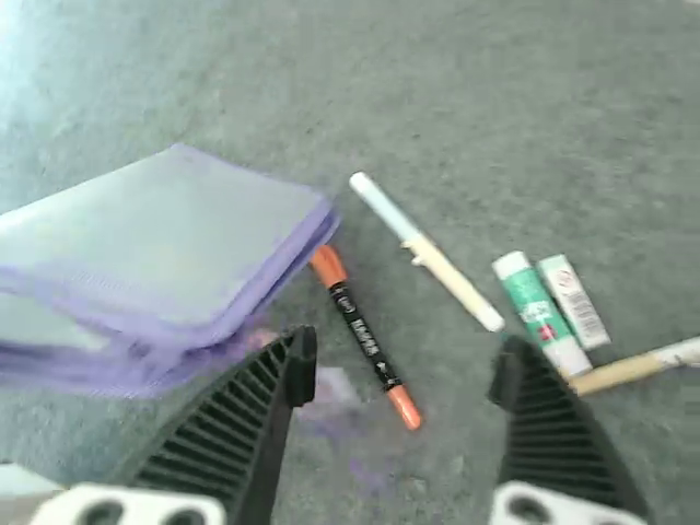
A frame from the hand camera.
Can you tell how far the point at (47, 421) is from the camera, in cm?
Approximately 30.6 cm
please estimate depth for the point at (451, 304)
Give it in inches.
Approximately 12.3 in
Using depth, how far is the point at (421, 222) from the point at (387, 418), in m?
Approximately 0.129 m
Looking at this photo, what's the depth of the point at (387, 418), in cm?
Approximately 29.1 cm
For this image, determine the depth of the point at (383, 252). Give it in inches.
Approximately 13.0 in
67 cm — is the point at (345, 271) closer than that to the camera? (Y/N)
Y
